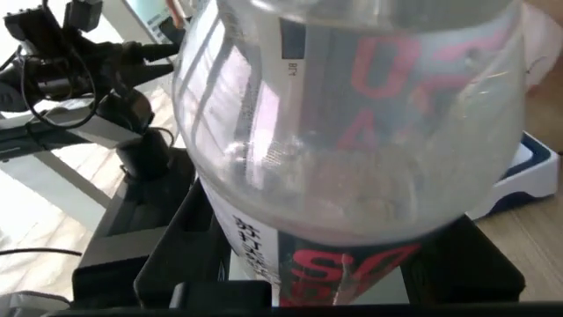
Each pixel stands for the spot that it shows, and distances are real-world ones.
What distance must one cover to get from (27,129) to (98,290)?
262 millimetres

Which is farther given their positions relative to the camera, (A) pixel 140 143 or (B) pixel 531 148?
(A) pixel 140 143

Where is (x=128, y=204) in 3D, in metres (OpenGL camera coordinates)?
(-0.249, -0.076, -0.475)

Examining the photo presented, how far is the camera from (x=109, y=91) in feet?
1.379

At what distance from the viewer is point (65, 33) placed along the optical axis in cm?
37.6

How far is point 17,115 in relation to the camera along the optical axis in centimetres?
43.3

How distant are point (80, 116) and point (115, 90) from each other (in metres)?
0.062

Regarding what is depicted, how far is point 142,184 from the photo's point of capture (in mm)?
496

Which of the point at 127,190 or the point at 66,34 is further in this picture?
the point at 127,190

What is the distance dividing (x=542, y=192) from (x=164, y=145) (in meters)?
0.536

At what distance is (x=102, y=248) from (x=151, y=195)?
4.00 inches

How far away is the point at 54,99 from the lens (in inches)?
16.38

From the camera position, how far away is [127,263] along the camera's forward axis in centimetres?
38.9

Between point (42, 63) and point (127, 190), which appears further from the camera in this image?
point (127, 190)

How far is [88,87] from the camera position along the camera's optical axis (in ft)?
1.347

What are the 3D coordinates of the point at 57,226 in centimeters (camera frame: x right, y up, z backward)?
(-153.7, -47.3, -199.1)

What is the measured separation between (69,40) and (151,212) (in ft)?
0.861

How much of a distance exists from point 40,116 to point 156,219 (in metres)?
0.219

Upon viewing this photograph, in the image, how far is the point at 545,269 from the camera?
309 mm

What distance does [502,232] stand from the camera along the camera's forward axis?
13.84 inches

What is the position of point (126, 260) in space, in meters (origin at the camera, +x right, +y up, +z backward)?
(-0.207, -0.138, -0.389)
